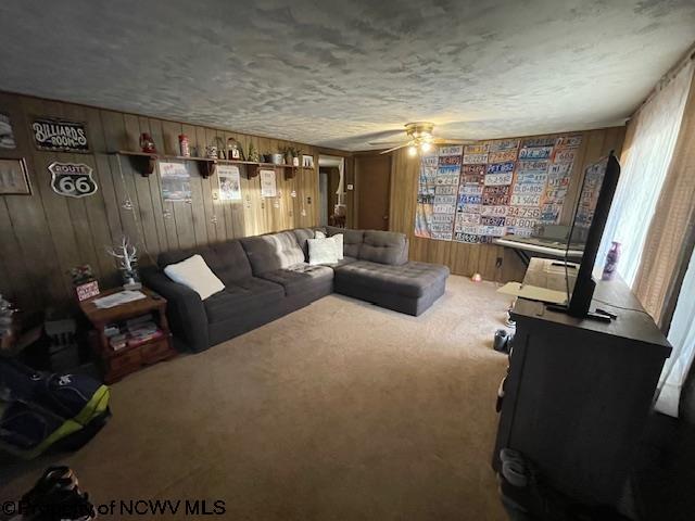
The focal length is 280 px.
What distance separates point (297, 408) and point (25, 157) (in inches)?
110

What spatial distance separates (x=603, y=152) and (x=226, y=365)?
483 centimetres

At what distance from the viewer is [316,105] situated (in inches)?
93.5

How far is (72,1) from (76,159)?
189cm

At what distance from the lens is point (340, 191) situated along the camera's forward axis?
20.4 feet

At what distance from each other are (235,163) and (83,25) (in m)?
2.32

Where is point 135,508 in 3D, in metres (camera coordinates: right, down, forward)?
(-0.98, 1.14, 1.27)

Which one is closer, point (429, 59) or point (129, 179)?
point (429, 59)

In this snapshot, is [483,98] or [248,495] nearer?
[248,495]

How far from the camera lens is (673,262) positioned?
4.20 ft

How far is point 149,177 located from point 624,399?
3814mm

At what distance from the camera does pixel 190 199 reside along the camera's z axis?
3.16 m

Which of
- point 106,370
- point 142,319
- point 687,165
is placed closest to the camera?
point 687,165

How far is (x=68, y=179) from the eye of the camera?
2.33 meters

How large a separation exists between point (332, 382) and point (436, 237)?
137 inches

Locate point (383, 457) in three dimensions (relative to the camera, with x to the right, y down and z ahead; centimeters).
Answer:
(20, 108, 152)

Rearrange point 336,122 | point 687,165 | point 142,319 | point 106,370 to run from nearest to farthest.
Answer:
point 687,165 → point 106,370 → point 142,319 → point 336,122

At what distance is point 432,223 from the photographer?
15.9ft

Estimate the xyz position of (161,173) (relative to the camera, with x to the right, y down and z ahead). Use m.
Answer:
(-1.94, -0.91, 2.88)

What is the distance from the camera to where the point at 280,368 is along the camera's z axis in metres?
2.26

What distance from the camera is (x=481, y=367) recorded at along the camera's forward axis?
90.1 inches

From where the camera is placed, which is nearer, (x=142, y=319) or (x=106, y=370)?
(x=106, y=370)

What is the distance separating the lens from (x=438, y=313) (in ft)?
10.8
